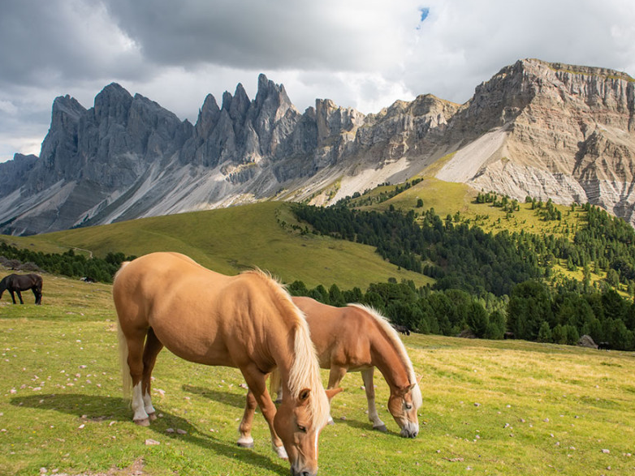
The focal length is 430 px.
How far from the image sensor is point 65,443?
32.5ft

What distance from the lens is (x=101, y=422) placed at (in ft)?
37.1

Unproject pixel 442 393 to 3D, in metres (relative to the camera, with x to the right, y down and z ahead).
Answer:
(6.17, 7.73, 21.28)

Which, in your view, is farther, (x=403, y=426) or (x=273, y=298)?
(x=403, y=426)

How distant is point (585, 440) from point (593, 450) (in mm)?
1034

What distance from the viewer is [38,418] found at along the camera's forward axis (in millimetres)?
11208

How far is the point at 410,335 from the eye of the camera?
6544cm

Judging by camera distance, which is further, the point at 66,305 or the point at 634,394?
the point at 66,305

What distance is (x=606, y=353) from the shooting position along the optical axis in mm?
56014

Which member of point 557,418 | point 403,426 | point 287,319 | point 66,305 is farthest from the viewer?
point 66,305

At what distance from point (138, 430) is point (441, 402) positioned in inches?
532

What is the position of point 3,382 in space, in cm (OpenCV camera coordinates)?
(-1002, 463, 1409)

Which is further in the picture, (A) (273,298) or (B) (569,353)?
(B) (569,353)

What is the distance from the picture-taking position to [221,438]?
11736mm

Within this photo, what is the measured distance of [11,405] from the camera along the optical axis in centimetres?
1209

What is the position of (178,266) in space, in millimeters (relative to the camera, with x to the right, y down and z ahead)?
(-3827, 793, 11958)

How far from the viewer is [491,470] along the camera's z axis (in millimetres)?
11946

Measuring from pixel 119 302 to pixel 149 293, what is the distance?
1.08 metres

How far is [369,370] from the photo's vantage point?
15.3m

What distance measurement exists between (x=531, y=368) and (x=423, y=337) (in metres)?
28.8

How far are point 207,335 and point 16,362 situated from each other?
36.2 ft

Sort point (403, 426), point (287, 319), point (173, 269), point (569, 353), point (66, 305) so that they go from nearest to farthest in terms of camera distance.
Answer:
point (287, 319)
point (173, 269)
point (403, 426)
point (66, 305)
point (569, 353)

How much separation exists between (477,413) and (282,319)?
41.1 ft
